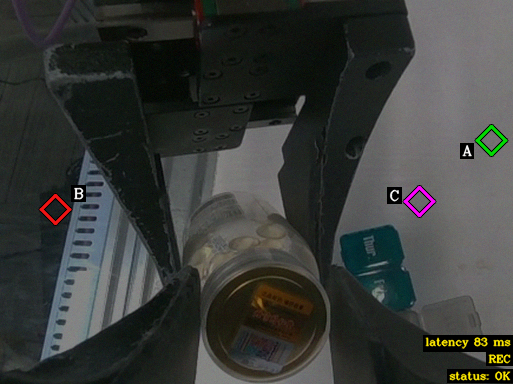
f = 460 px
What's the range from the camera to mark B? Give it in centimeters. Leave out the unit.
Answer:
40.5
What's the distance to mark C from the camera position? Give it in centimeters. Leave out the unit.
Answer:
33.2
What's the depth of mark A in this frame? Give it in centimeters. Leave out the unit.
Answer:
33.5
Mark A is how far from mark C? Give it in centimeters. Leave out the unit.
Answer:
7.1
